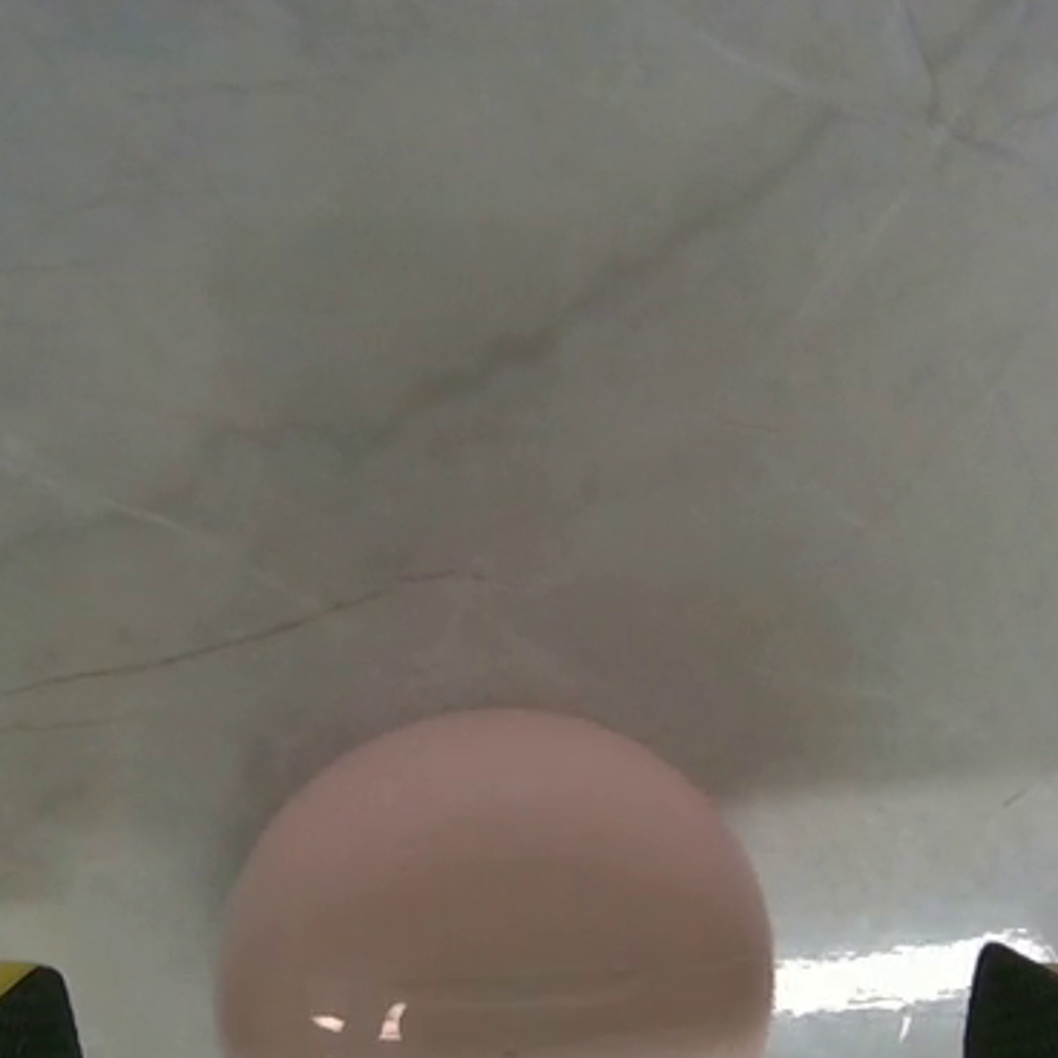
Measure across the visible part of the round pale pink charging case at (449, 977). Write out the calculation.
Actual size ~ 4.8 cm
Edge pixels: (219, 977), (771, 977)
Size in pixels = 771 - 219 = 552 px
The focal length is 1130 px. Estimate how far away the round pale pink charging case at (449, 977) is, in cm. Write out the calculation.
Depth = focal length * actual size / size in pixels = 1130 * 4.8 / 552 = 9.8 cm
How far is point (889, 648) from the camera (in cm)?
11.1
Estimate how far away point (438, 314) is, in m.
0.100
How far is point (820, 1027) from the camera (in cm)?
12.0
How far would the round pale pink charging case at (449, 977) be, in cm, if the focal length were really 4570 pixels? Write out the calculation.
Depth = focal length * actual size / size in pixels = 4570 * 4.8 / 552 = 39.7 cm
